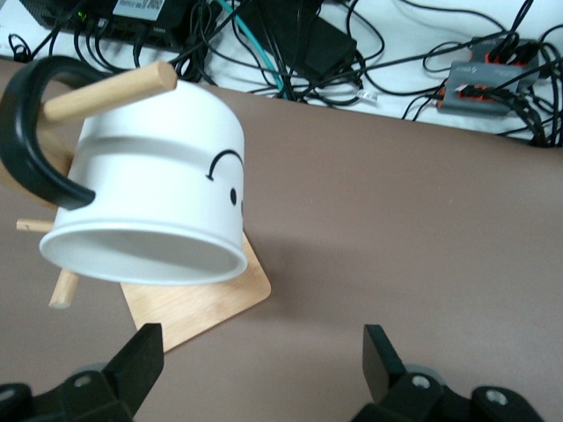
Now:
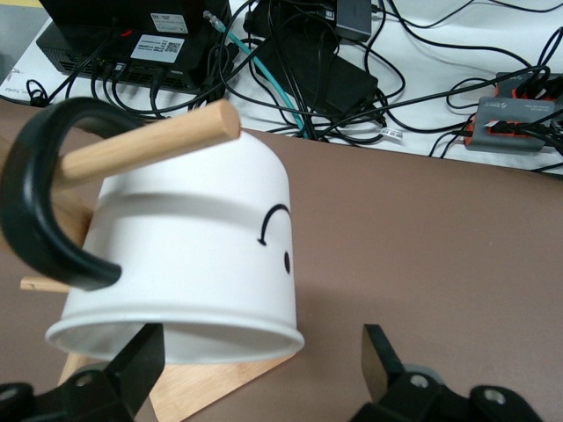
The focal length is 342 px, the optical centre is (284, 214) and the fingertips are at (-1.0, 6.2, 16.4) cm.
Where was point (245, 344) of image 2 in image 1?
[202, 265]
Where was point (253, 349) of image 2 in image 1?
[209, 271]
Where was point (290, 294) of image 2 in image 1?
[236, 221]
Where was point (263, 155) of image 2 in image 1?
[214, 107]
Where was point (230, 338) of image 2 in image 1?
[188, 259]
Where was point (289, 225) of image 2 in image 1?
[240, 168]
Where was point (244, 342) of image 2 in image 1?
[201, 263]
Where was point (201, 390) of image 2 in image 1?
[183, 326]
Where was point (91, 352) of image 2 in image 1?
[78, 265]
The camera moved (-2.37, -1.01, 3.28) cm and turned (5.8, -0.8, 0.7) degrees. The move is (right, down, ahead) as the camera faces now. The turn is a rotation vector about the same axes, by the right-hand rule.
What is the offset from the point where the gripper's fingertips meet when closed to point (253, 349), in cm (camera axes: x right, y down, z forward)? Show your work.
Match in image 1: (209, 271)
Lens distortion: small
With the camera's turn undone = (209, 271) rotated by (-5.8, 0.8, -0.7) degrees = (213, 308)
Parallax in y = 308 − 349 = -41 px
Pixels from centre = 308 − 214 = 94 px
Depth = (focal length × move down − pixels from centre × move ahead) ÷ parallax = (342 × (-1.01) − 94 × 3.28) ÷ (-41) = (-345.42 − 308.32) ÷ (-41) = -653.74 ÷ (-41) = 15.9 cm
Right of the camera = (x − centre x) × depth ÷ focal length = (253 − 284) × 15.9 ÷ 342 = -1.4 cm
Down from the camera = (y − centre y) × depth ÷ focal length = (349 − 214) × 15.9 ÷ 342 = 6.3 cm
Offset = (right, down, depth) − fingertips = (-1.4, 6.3, 15.9) − (-1.0, 6.2, 16.4) = (-0.4, 0.1, -0.5) cm
Between the fingers? yes
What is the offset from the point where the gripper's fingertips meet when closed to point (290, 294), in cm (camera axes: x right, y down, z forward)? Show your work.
Match in image 1: (236, 221)
Lens distortion: small
With the camera's turn undone = (236, 221) rotated by (-5.8, 0.8, -0.7) degrees = (241, 256)
Parallax in x = 241 − 290 = -49 px
Pixels from centre = 241 − 284 = -43 px
Depth = (focal length × move right − pixels from centre × move ahead) ÷ parallax = (342 × (-2.37) − (-43) × 3.28) ÷ (-49) = (-810.54 − (-141.04)) ÷ (-49) = -669.5 ÷ (-49) = 13.7 cm
Right of the camera = (x − centre x) × depth ÷ focal length = (290 − 284) × 13.7 ÷ 342 = 0.2 cm
Down from the camera = (y − centre y) × depth ÷ focal length = (294 − 214) × 13.7 ÷ 342 = 3.2 cm
Offset = (right, down, depth) − fingertips = (0.2, 3.2, 13.7) − (-1.0, 6.2, 16.4) = (1.2, -3.0, -2.7) cm
Between the fingers? no
